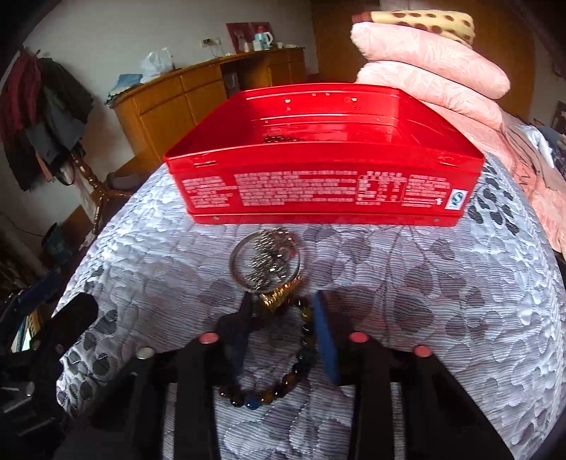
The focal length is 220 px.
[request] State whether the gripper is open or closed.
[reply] The gripper's fingers are partly open, with a gap between them.
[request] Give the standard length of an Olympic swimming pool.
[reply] 50 metres
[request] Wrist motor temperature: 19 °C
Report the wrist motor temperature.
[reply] 19 °C
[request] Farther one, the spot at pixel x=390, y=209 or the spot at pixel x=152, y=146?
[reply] the spot at pixel x=152, y=146
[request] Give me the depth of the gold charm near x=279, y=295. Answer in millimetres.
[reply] 127 mm
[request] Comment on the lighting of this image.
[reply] Indoor lighting, moderately bright
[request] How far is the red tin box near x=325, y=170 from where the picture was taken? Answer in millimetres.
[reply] 129 mm
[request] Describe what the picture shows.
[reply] A black gripper reaches toward a beaded strand with a metal ring and a gold-coloured piece on a grey patterned quilted cover, with a red box behind it and furniture and folded bedding in the background.
